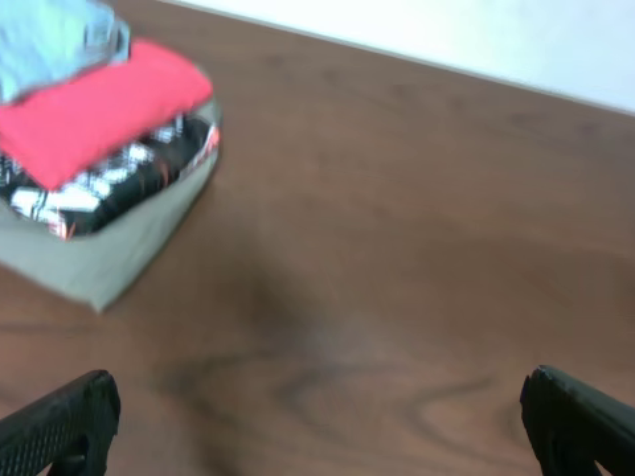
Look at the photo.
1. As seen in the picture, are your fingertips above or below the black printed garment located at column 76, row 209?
Below
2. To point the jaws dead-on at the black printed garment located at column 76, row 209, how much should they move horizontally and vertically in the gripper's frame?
Left 199 millimeters, down 59 millimeters
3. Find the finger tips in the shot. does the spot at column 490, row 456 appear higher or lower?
Lower
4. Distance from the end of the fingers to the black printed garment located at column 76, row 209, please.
~324 millimeters
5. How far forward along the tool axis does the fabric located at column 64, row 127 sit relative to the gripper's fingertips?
~280 millimeters
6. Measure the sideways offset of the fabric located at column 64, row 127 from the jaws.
Left 210 millimeters
